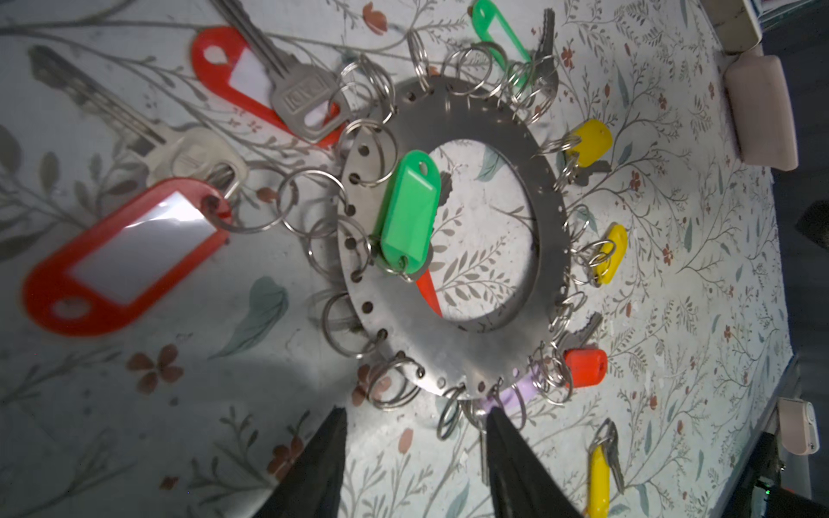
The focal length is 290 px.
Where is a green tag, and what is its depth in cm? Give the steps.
Position in the image: (416, 187)
Opposite edges: (399, 270), (421, 151)
Span in the image = sqrt((421 - 399)**2 + (270 - 151)**2) = 121 px
Real span ~ 4.8 cm
Depth = focal length * real span / span in the image = 290 * 4.8 / 121 = 11.5 cm
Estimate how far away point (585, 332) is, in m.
0.190
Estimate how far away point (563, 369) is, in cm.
17.4
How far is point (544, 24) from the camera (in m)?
0.178
